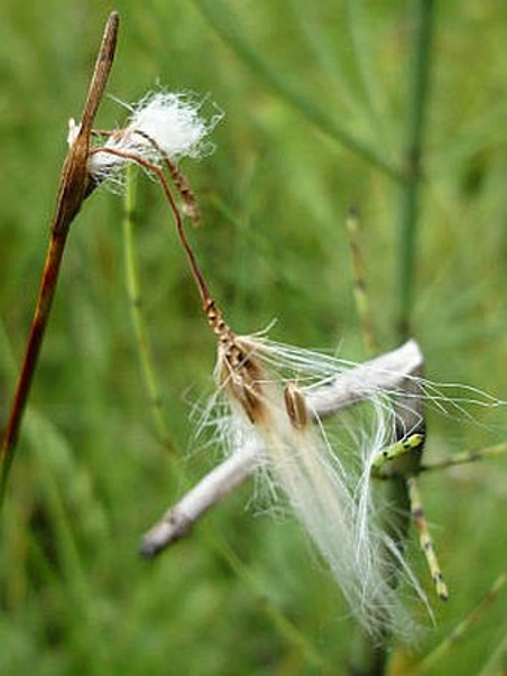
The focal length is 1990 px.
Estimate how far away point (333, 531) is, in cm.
21.2
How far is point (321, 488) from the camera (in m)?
0.21
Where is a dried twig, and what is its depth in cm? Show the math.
Location: (251, 457)
Opposite edges: (140, 546), (415, 343)
Apparent size = sqrt((415 - 140)^2 + (546 - 343)^2) = 342 px
Physical size ≈ 3.7 cm
Distance = focal length * physical size / apparent size = 1990 * 3.7 / 342 = 21.5 cm
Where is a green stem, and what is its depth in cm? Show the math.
Location: (137, 314)
Opposite edges: (128, 167), (167, 448)
Apparent size = sqrt((167 - 128)^2 + (448 - 167)^2) = 284 px
Physical size ≈ 3.5 cm
Distance = focal length * physical size / apparent size = 1990 * 3.5 / 284 = 24.5 cm
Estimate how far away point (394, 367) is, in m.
0.21
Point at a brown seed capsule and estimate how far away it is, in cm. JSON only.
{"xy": [295, 406], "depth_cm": 20.4}
